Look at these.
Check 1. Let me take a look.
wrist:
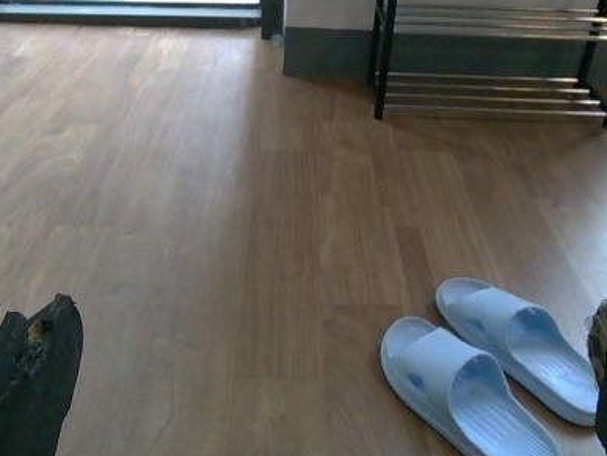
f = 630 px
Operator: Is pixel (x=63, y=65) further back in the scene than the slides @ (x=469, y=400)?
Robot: yes
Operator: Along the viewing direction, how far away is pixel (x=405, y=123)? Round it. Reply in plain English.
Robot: Pixel (x=405, y=123) lies at roughly 49 inches from the camera.
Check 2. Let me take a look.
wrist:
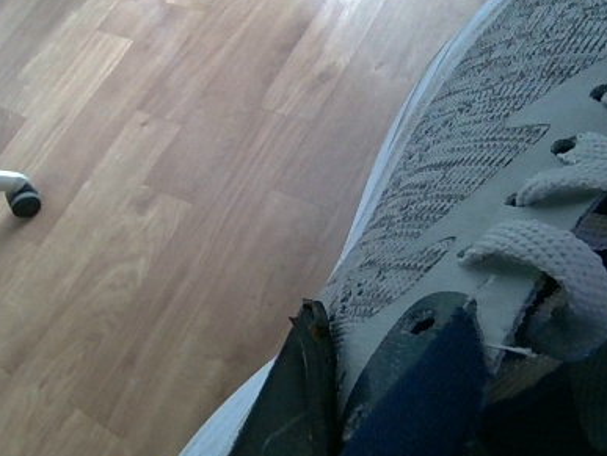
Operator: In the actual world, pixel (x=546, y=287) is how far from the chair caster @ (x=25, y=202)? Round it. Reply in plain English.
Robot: The straight-line distance between pixel (x=546, y=287) and the chair caster @ (x=25, y=202) is 41 inches.
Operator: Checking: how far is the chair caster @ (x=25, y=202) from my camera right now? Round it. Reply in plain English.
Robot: From the look of it, the chair caster @ (x=25, y=202) is 39 inches from the camera.
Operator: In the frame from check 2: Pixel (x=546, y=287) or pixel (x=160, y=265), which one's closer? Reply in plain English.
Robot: When pixel (x=160, y=265) and pixel (x=546, y=287) are compared by distance to the camera, the closer is pixel (x=546, y=287).
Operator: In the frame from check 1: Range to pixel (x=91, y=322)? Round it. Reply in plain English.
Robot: The z-distance from the camera to pixel (x=91, y=322) is 31 inches.
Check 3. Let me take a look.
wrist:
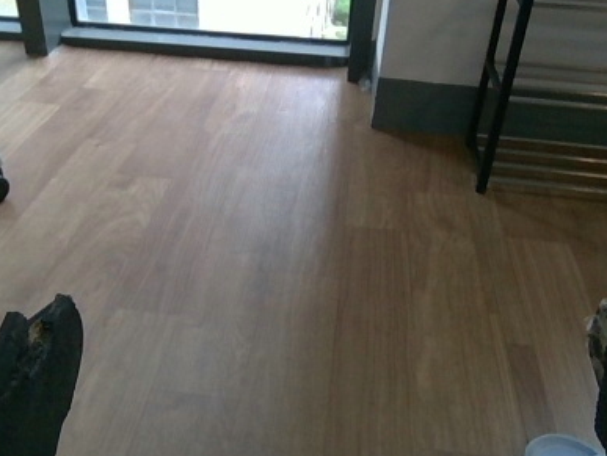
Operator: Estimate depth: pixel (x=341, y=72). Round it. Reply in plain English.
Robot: Relative to the camera, pixel (x=341, y=72) sits at a depth of 60 inches.
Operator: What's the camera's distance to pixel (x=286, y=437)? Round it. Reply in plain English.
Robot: The camera depth at pixel (x=286, y=437) is 26 inches.
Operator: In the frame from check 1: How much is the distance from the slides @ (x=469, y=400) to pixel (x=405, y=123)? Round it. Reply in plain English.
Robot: The segment joining the slides @ (x=469, y=400) and pixel (x=405, y=123) has a length of 27 inches.
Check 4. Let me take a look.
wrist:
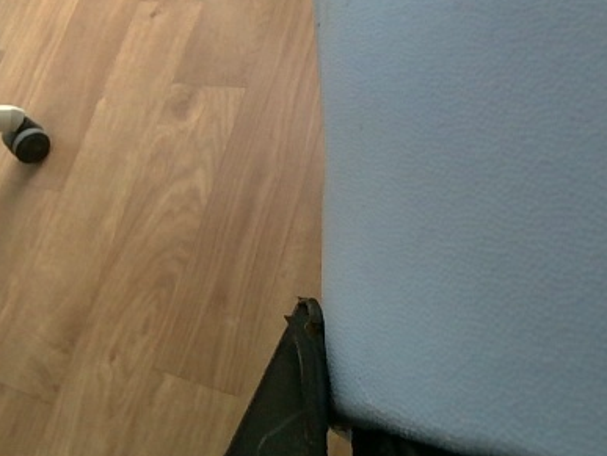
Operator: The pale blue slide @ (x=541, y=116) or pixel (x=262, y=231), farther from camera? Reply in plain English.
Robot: Out of the pale blue slide @ (x=541, y=116) and pixel (x=262, y=231), the one further from the camera is pixel (x=262, y=231).
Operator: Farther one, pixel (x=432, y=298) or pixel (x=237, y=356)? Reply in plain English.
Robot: Ranking pixel (x=432, y=298) and pixel (x=237, y=356) by depth, the farther comes out as pixel (x=237, y=356).
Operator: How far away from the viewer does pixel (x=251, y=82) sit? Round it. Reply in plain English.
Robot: Pixel (x=251, y=82) appears at a camera distance of 26 inches.
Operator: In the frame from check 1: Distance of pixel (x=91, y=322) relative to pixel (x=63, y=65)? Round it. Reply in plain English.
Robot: Pixel (x=63, y=65) and pixel (x=91, y=322) sit about 37 inches from each other.
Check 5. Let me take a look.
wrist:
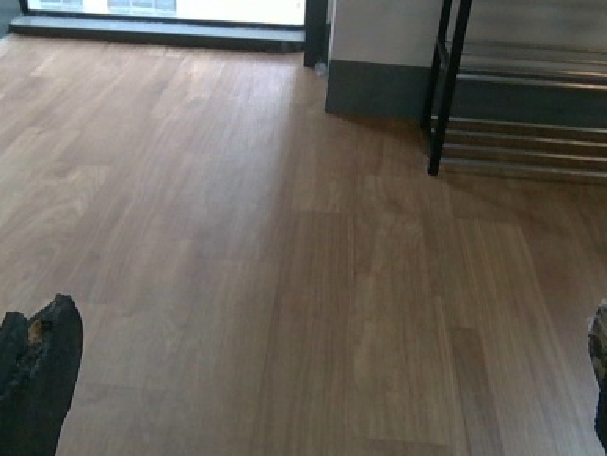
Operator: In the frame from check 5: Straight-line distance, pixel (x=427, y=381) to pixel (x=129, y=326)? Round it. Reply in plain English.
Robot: As the crow flies, pixel (x=427, y=381) to pixel (x=129, y=326) is 14 inches.
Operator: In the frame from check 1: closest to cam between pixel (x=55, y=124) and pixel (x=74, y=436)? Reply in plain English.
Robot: Of pixel (x=55, y=124) and pixel (x=74, y=436), the one in front from the camera's view is pixel (x=74, y=436).
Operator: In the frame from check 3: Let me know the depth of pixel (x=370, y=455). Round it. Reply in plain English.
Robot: Pixel (x=370, y=455) has a depth from the camera of 26 inches.
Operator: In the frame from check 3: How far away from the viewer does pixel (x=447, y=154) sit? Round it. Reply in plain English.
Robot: Seen from the camera, pixel (x=447, y=154) lies at a depth of 48 inches.
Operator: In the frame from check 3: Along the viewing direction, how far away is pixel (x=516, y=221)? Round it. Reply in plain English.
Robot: The image puts pixel (x=516, y=221) at a depth of 41 inches.
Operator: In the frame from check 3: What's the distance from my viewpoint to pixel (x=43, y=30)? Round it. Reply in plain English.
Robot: The z-distance from the camera to pixel (x=43, y=30) is 59 inches.
